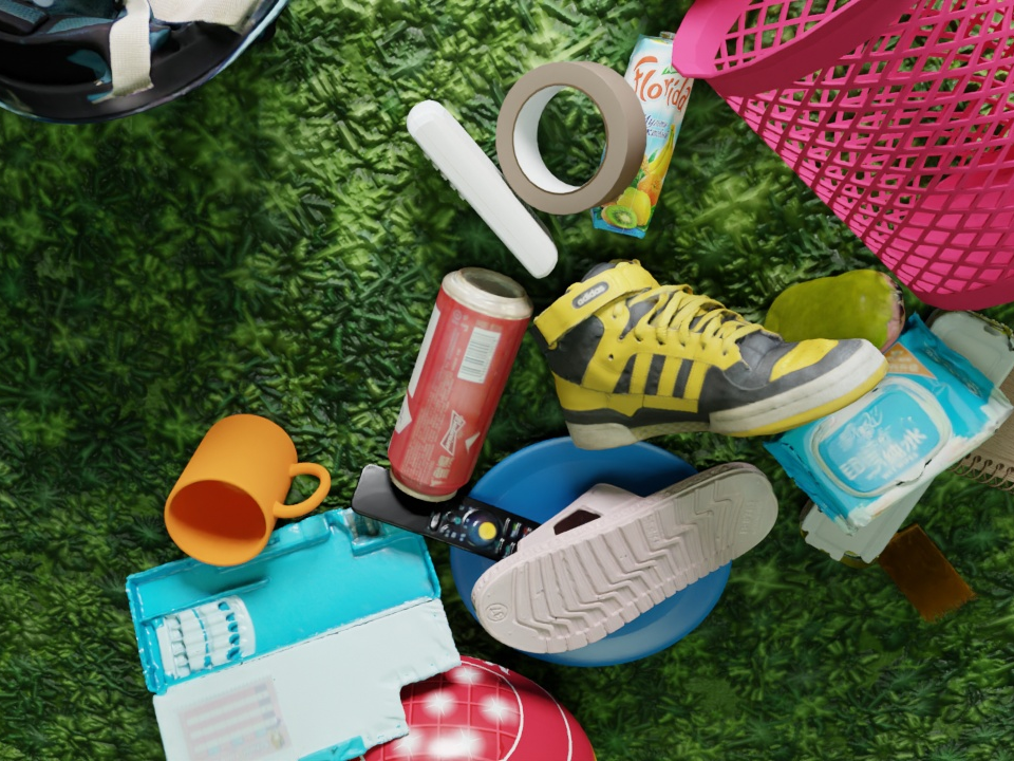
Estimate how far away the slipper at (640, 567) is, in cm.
73.1
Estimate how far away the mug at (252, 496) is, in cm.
73.5
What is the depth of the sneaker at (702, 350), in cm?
62.8
